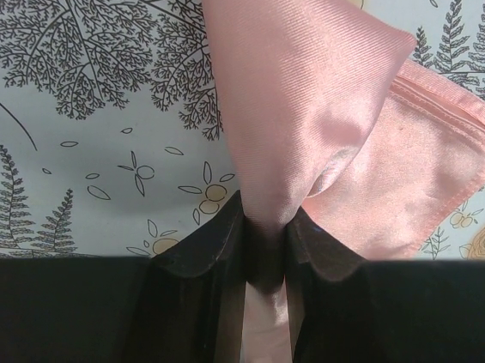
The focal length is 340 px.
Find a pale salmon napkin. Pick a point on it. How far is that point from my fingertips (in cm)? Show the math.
Where the fingertips would meet: pixel (264, 200), depth: about 14.9 cm
Pale salmon napkin: pixel (346, 131), depth: about 14.5 cm
Ahead = object depth - fingertip depth = 14.5 - 14.9 = -0.4 cm
Right of the fingertips: about 3.5 cm
Down from the fingertips: about -3.0 cm
Straight-line distance = sqrt(ahead^2 + right^2 + down^2) = sqrt((-0.4)^2 + 3.5^2 + (-3.0)^2) = 4.6 cm
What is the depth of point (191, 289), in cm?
4.5
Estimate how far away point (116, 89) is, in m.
0.12
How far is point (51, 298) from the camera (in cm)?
3.1
